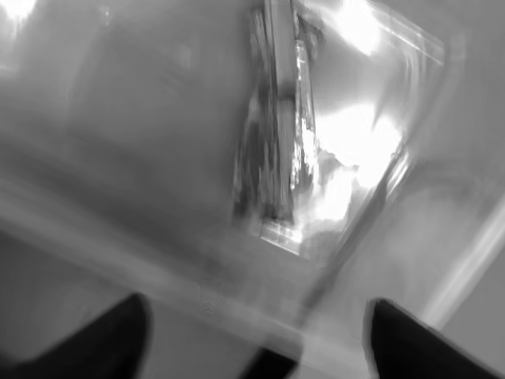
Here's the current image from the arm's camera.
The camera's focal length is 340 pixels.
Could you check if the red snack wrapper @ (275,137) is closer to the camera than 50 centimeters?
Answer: yes
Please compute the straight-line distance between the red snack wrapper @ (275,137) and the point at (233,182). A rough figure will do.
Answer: about 4 centimeters
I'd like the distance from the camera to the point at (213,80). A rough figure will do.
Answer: about 22 centimeters
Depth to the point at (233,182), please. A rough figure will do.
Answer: about 24 centimeters
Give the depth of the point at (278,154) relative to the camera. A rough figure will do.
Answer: about 23 centimeters
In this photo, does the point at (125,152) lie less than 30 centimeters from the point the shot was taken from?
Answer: yes
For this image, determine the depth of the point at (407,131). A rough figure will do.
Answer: about 23 centimeters
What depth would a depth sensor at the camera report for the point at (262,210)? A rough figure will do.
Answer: about 24 centimeters
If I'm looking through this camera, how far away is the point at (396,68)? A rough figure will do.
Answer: about 23 centimeters
